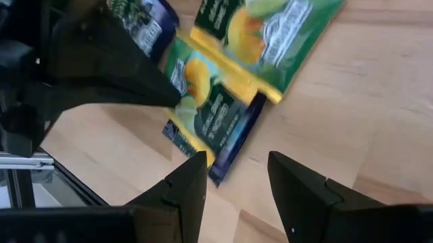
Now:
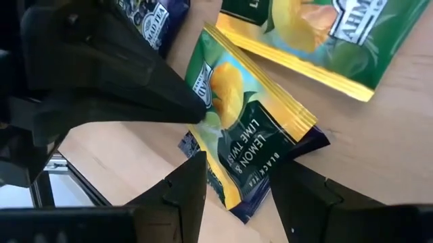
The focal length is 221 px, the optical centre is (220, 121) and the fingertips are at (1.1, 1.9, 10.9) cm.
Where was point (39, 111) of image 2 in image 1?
[48, 93]
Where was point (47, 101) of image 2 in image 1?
[56, 86]
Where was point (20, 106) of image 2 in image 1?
[34, 90]
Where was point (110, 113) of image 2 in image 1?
[105, 96]
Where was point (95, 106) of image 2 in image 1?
[94, 91]
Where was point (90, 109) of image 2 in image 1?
[90, 93]
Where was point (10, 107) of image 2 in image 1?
[26, 91]
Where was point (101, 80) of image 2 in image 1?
[100, 71]
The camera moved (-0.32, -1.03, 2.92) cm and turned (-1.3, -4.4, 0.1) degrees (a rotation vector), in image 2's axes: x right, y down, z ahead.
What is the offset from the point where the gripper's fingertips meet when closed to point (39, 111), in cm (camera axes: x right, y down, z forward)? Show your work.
Match in image 1: (48, 93)
Lens distortion: small
Without the rotation = (48, 93) rotated by (1.3, 4.4, -0.1) degrees = (73, 90)
Parallax in x = 73 - 39 = 34 px
Pixels from centre = 73 - 220 = -147 px
Depth = (focal length * move right - pixels from centre * move ahead) / parallax = (221 * (-0.32) - (-147) * 2.92) / 34 = (-70.72 - (-429.24)) / 34 = 358.52 / 34 = 10.5 cm
Right of the camera = (x - centre x) * depth / focal length = (39 - 220) * 10.5 / 221 = -8.6 cm
Down from the camera = (y - centre y) * depth / focal length = (111 - 121) * 10.5 / 221 = -0.5 cm
Offset = (right, down, depth) - fingertips = (-8.6, -0.5, 10.5) - (1.1, 1.9, 10.9) = (-9.7, -2.4, -0.4) cm
Would closing now pinch that exact spot? no
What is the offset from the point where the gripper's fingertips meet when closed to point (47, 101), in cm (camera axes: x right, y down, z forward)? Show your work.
Match in image 1: (56, 86)
Lens distortion: small
Without the rotation = (56, 86) rotated by (1.3, 4.4, -0.1) degrees = (80, 83)
Parallax in x = 80 - 47 = 33 px
Pixels from centre = 80 - 220 = -140 px
Depth = (focal length * move right - pixels from centre * move ahead) / parallax = (221 * (-0.32) - (-140) * 2.92) / 33 = (-70.72 - (-408.8)) / 33 = 338.08 / 33 = 10.2 cm
Right of the camera = (x - centre x) * depth / focal length = (47 - 220) * 10.2 / 221 = -8.0 cm
Down from the camera = (y - centre y) * depth / focal length = (101 - 121) * 10.2 / 221 = -0.9 cm
Offset = (right, down, depth) - fingertips = (-8.0, -0.9, 10.2) - (1.1, 1.9, 10.9) = (-9.1, -2.8, -0.7) cm
Would closing now pinch that exact spot? no
